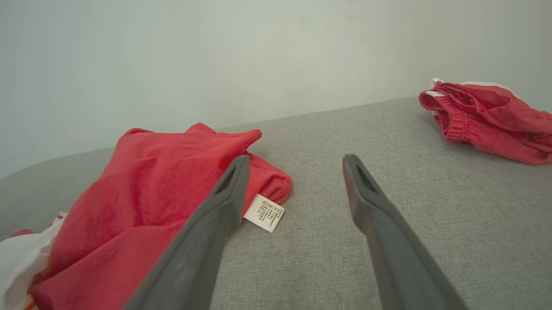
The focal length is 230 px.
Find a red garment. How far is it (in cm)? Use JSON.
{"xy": [485, 118], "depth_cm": 24.2}
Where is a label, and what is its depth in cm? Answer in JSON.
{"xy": [264, 212], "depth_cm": 22.6}
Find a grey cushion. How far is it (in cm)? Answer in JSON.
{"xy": [506, 217], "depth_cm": 19.7}
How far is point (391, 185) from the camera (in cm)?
24.5
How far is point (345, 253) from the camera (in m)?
0.193
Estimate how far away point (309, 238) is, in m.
0.208
